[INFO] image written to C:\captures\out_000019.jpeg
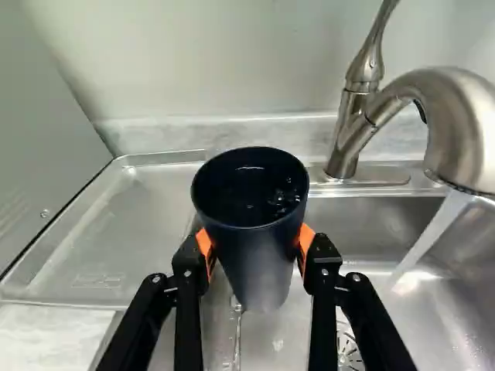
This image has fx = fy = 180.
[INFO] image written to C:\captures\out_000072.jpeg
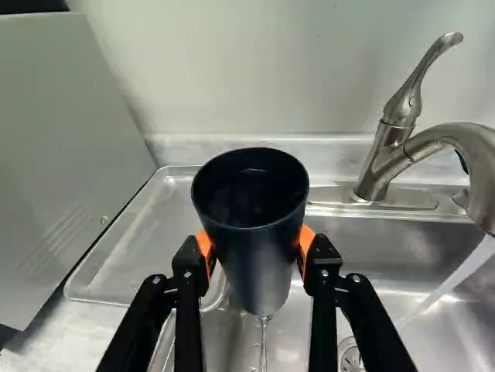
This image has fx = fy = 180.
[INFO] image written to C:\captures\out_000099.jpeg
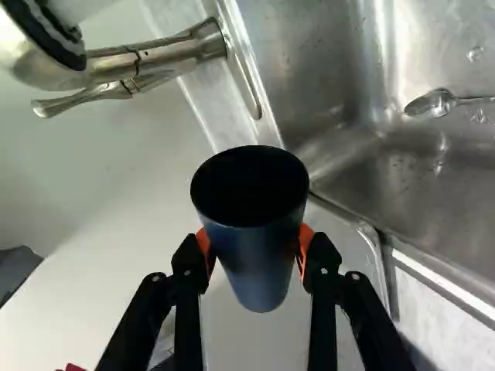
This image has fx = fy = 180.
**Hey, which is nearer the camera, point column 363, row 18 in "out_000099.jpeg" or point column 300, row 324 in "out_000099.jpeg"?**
The nearer one is point column 363, row 18 in "out_000099.jpeg".

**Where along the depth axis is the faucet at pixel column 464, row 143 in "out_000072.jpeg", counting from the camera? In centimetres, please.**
Its depth is about 15.3 cm.

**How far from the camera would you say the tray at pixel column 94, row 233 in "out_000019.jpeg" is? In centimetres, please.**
Somewhere near 30.6 cm.

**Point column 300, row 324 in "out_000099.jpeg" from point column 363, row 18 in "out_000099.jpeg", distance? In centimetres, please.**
Around 52.5 cm.

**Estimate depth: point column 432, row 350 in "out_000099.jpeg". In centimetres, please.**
Its depth is about 24.7 cm.

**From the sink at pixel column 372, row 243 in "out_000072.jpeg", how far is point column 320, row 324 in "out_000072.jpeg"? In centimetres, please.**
About 36.6 cm.

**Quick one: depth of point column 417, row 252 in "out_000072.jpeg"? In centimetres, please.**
Point column 417, row 252 in "out_000072.jpeg" sits about 38.0 cm away.

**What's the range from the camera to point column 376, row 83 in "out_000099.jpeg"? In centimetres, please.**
About 30.3 cm.

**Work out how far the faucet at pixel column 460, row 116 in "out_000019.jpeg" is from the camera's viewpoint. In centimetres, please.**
The faucet at pixel column 460, row 116 in "out_000019.jpeg" sits about 10.3 cm away.

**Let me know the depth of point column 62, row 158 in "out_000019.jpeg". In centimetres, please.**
It's about 30.5 cm away.

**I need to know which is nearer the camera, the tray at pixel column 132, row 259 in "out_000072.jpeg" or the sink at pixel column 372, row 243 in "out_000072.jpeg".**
The nearer one is the tray.

